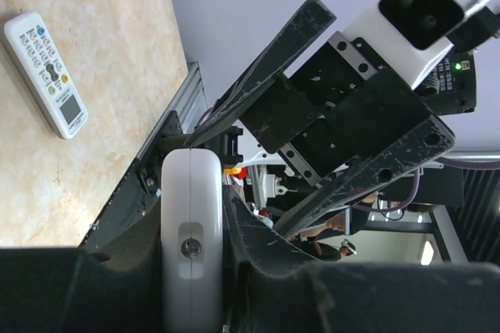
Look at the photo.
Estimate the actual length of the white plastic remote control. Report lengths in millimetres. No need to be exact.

130 millimetres.

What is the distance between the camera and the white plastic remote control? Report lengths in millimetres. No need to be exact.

331 millimetres.

